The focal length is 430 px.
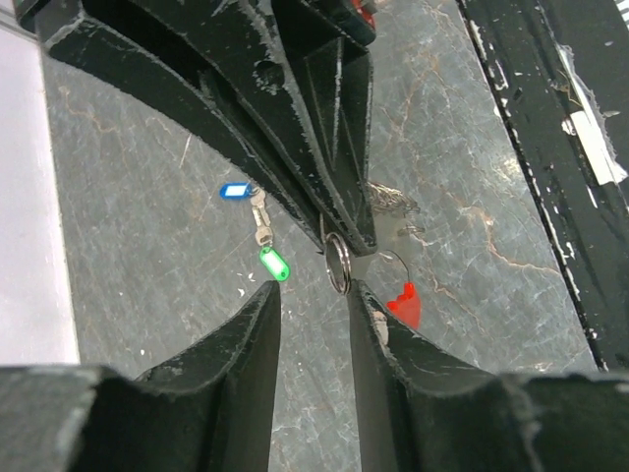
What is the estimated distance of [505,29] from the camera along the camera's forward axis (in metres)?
0.413

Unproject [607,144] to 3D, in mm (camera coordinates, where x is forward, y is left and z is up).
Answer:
(362, -254, 80)

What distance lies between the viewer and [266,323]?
0.356 ft

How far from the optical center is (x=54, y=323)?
71.0cm

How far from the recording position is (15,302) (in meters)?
0.671

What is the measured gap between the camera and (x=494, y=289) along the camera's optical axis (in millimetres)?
401

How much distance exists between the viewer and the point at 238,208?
0.557 m

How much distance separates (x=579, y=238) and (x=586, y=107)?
0.383ft

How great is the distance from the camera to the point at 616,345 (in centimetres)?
35.1

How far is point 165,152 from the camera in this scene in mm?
632

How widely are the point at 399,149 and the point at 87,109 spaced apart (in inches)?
22.41

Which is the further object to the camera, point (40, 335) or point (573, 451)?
point (40, 335)

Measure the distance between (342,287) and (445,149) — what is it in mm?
315

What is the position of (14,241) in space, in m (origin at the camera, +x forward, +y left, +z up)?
(0.699, 0.494, -0.009)

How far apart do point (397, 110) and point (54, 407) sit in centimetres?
46.8

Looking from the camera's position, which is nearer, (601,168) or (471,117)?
(601,168)

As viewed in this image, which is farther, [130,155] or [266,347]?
[130,155]

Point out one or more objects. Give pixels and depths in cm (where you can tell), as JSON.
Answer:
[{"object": "ring", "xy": [338, 264]}, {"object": "green-headed key", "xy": [273, 264], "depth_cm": 51.8}]
